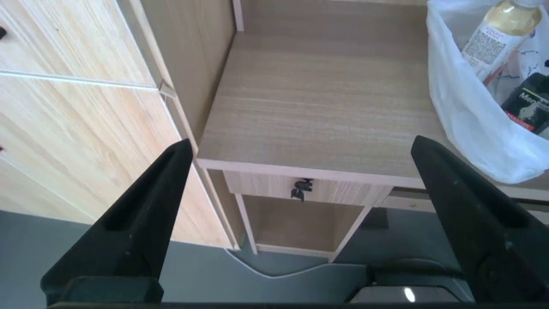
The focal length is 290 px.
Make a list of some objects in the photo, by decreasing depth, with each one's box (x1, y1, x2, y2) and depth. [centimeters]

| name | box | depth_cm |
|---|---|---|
| light wooden cabinet | [198, 0, 457, 261] | 48.1 |
| clear bottle | [462, 0, 545, 84] | 40.0 |
| black bottle | [501, 73, 549, 139] | 39.8 |
| light wooden cabinet | [0, 0, 244, 248] | 38.6 |
| white plastic bag | [427, 0, 549, 184] | 37.9 |

